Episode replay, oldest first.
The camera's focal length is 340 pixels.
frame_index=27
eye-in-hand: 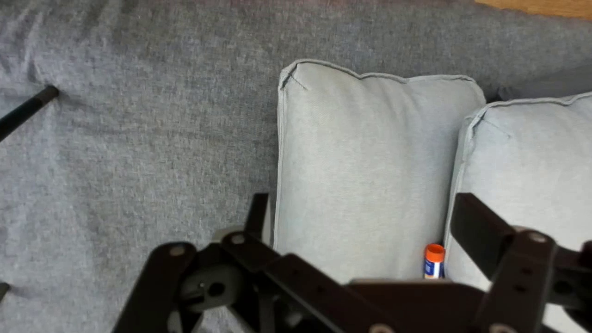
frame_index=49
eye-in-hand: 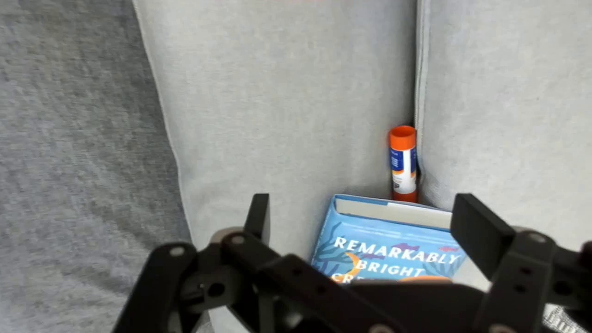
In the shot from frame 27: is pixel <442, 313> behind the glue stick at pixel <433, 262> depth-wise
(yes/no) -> no
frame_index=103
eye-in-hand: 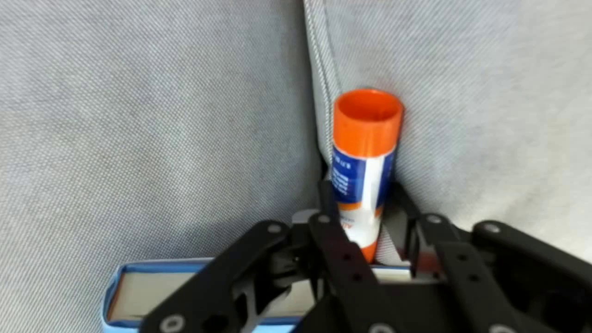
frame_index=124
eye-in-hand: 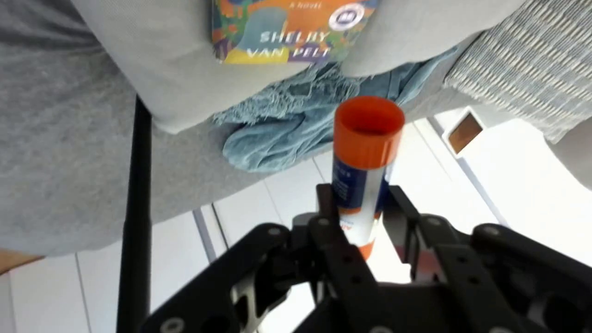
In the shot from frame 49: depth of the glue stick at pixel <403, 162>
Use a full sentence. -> The z-distance from the camera to the glue stick at pixel <403, 162> is 37.9 cm.
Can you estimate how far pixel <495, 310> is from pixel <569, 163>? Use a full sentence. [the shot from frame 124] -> Measured in 3D, the distance from pixel <569, 163> to pixel <495, 310> is 152.0 cm.
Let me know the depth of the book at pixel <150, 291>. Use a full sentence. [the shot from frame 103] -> The depth at the book at pixel <150, 291> is 14.5 cm.
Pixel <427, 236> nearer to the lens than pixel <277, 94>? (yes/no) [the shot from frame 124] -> yes
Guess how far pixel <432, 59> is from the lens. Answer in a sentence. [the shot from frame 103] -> The distance from the camera to pixel <432, 59> comes out to 11.9 cm.
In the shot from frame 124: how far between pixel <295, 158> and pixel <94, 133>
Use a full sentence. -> The segment joining pixel <295, 158> and pixel <94, 133> has a length of 52.0 cm.
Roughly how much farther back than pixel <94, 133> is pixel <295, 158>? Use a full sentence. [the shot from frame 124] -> Measured from the camera, pixel <295, 158> sits behind pixel <94, 133> by 33.1 cm.
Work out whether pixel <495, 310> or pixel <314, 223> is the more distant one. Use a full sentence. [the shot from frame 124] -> Of pixel <495, 310> and pixel <314, 223>, the camera is farther from pixel <314, 223>.
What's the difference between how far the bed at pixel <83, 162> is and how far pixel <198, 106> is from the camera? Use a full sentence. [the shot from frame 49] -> The camera's distance to the bed at pixel <83, 162> is greater than its distance to pixel <198, 106> by 18.7 cm.
